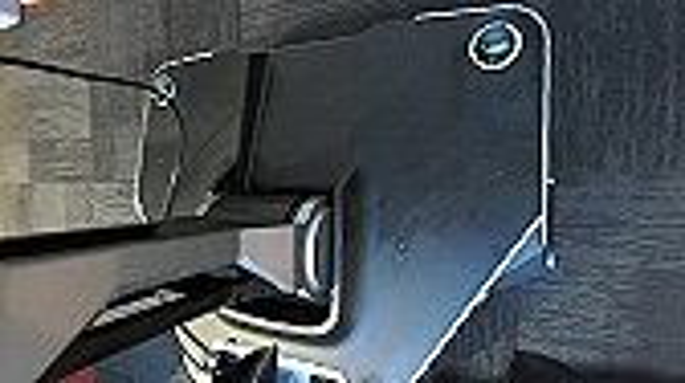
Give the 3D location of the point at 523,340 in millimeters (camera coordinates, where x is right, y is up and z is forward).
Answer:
(362, -276, 670)

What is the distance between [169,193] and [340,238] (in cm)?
35.2

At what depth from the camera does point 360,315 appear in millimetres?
455

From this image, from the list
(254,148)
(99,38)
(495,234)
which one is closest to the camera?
(495,234)

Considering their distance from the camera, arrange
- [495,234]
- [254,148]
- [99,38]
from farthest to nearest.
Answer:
1. [99,38]
2. [254,148]
3. [495,234]

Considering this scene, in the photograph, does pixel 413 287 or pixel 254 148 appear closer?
pixel 413 287

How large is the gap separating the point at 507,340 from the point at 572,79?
0.494 metres

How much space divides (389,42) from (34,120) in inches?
51.41

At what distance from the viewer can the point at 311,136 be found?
0.551 meters

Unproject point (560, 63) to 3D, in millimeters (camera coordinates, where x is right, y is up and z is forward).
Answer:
(403, 233, 625)

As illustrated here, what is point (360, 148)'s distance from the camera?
482 millimetres

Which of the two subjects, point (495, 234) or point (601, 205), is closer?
point (495, 234)

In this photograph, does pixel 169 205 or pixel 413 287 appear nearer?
pixel 413 287

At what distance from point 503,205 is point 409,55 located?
0.227m

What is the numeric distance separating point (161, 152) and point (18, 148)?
1.008 meters

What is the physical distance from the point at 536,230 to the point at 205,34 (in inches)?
35.83

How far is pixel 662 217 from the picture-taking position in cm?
58.0

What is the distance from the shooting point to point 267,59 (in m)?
0.609

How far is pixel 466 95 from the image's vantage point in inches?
16.98

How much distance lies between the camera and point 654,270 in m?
0.587

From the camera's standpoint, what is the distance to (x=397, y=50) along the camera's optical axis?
476mm

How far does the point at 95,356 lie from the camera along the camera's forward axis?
0.231 m

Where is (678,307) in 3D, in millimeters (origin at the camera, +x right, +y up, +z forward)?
(565, -185, 576)
